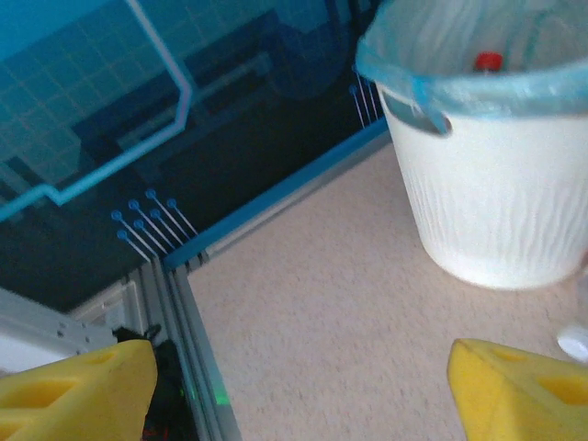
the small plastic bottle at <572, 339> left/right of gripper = right
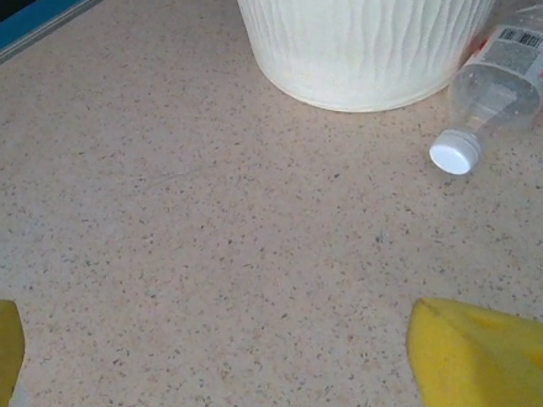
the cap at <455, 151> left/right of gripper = right
